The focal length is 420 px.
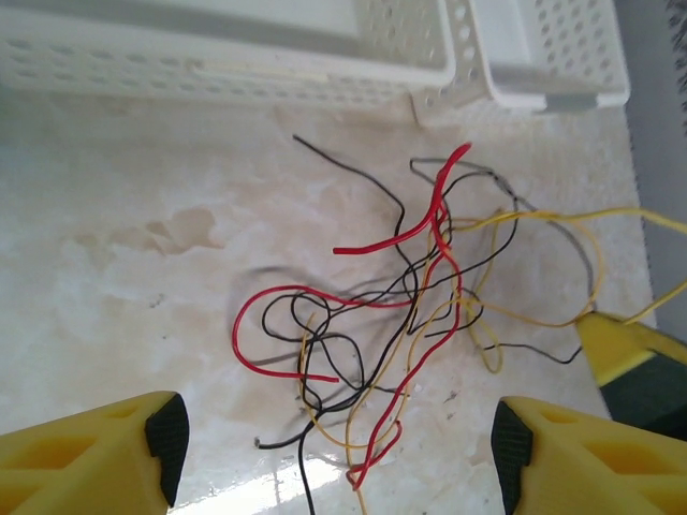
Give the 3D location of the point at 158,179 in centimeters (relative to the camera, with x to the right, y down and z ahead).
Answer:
(-10.5, -4.8, 24.8)

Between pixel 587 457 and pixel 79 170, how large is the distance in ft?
0.833

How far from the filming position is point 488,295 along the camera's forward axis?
38.7cm

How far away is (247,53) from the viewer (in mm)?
196

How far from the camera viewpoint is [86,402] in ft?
0.717

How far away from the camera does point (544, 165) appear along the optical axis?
1.488 ft

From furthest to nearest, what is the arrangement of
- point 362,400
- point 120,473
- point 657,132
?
1. point 657,132
2. point 362,400
3. point 120,473

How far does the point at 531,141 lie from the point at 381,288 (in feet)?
0.847

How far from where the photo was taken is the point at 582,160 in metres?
0.496

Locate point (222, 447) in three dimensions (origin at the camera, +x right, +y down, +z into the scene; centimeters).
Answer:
(-6.8, 11.2, 25.2)

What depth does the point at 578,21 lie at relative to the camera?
0.412 metres

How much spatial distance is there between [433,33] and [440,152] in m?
0.115

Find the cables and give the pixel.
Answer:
(397, 311)

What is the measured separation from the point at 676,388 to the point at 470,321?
6.35 inches

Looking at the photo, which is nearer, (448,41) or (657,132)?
(448,41)

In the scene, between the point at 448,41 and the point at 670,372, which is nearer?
the point at 670,372

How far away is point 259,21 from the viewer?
288 mm

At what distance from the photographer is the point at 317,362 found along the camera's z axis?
29.0 cm
